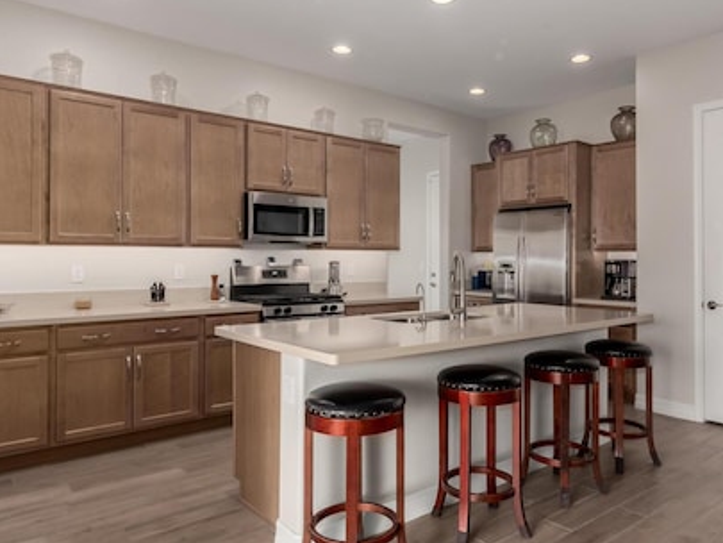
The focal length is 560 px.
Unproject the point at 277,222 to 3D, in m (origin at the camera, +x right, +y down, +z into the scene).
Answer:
(-0.70, -0.43, 4.85)

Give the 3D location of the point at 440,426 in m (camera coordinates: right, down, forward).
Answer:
(0.39, 0.74, 2.70)

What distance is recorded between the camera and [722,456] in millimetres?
3405

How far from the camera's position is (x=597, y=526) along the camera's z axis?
8.45 feet

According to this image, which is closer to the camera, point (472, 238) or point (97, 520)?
point (97, 520)

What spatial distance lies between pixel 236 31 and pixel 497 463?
3.55 m

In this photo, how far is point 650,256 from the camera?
14.5 feet

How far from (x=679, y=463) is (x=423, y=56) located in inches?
141

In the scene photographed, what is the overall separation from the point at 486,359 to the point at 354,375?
90 cm

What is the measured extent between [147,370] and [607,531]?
2.98m

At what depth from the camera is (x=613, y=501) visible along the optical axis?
2.82 metres

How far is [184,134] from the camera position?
14.5ft

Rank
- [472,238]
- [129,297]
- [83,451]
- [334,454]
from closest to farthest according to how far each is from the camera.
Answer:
[334,454] < [83,451] < [129,297] < [472,238]

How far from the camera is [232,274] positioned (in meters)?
4.83

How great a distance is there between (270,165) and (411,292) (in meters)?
3.39

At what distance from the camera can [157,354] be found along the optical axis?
3966 mm

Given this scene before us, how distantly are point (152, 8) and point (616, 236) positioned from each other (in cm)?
429

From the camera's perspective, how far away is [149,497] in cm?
311

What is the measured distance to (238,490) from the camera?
314cm

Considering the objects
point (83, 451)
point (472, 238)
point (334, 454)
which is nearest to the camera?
point (334, 454)

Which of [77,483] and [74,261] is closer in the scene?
[77,483]

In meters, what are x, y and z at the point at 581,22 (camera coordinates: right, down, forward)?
(1.59, -1.80, 3.86)

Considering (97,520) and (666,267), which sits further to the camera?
(666,267)
